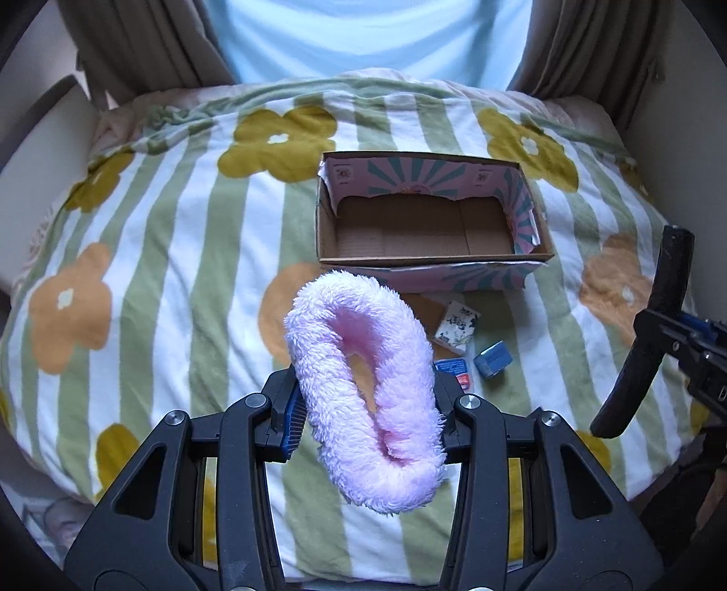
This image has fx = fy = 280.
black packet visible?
No
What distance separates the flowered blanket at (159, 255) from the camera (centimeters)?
Roughly 44.3 cm
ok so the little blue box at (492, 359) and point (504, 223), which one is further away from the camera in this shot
Point (504, 223)
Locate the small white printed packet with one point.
(456, 324)
